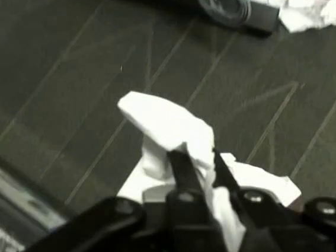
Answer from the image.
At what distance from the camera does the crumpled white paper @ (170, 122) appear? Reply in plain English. I'd say 6.7 inches.
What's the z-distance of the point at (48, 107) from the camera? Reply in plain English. 42.9 inches.
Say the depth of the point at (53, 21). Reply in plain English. Estimated at 44.6 inches.
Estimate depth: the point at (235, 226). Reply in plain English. About 5.1 inches.
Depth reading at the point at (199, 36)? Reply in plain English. It's roughly 46.2 inches from the lens.
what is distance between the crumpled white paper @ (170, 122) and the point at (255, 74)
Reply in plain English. Just about 40.9 inches.
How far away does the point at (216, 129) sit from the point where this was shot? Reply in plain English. Around 44.7 inches.
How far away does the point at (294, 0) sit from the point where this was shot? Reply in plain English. That's 48.1 inches.
